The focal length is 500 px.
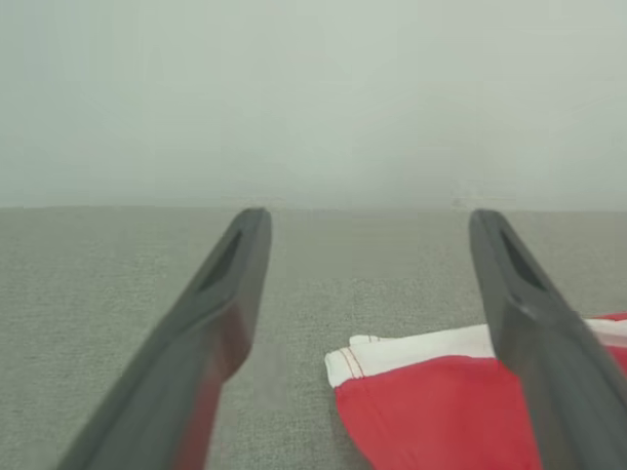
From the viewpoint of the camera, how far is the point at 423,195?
2.027 ft

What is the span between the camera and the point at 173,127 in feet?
1.802

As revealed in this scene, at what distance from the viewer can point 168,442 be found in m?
0.065

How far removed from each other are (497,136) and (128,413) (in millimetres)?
587

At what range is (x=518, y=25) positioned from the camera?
507mm

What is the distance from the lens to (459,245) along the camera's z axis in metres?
0.392

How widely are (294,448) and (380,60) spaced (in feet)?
1.347

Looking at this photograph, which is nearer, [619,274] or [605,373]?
[605,373]

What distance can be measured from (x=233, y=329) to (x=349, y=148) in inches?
19.95

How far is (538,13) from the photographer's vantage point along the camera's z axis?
0.501m

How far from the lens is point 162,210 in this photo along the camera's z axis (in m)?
0.432

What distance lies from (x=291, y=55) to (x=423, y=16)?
0.144 metres

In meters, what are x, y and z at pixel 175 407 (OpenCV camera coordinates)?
(-0.018, 0.023, 0.069)

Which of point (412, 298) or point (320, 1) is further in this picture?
point (320, 1)

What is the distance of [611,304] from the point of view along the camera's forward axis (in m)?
0.334

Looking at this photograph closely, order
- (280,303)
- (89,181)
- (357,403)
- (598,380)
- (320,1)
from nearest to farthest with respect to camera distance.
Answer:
(598,380), (357,403), (280,303), (320,1), (89,181)

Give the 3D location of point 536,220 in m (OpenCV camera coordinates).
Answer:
(0.205, -0.014, 0.442)

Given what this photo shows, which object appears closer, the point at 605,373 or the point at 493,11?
the point at 605,373

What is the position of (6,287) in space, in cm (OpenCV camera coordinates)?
(-20.2, 3.4, 33.8)

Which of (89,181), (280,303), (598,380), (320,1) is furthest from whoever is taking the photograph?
(89,181)

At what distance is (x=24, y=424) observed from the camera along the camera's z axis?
0.256 metres

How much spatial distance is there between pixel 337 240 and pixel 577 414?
32.3 centimetres
